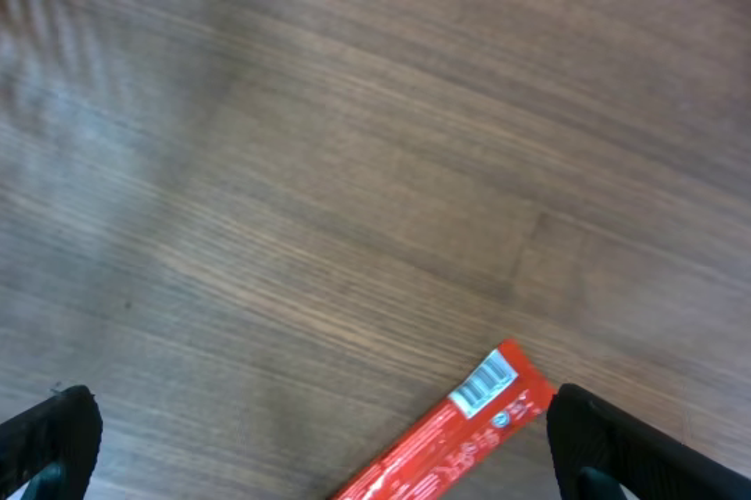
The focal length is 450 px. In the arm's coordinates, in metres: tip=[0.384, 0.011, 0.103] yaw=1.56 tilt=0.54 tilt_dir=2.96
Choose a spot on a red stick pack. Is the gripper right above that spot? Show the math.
Red stick pack: at (506, 393)
Spot straight below the gripper: (299, 342)
Gap right in the image ≈ 0.097 m
Gap up in the image ≈ -0.023 m
Image right, in the arm's axes = (cos(yaw), sin(yaw)) = (cos(1.56), sin(1.56)) = (0.011, 1.000)
Image up, in the arm's axes = (-sin(yaw), cos(yaw)) = (-1.000, 0.011)
Move = gap right × image right + gap up × image up = 0.097 × (0.011, 1.000) + (-0.023) × (-1.000, 0.011) = (0.024, 0.097) m
New position = tip + move = (0.384, 0.011) + (0.024, 0.097) = (0.408, 0.108) m
Length of the move = √(0.024² + 0.097²) = 0.100 m
Lined up (within 0.02 m)? 0.100 ≥ 0.02, so no
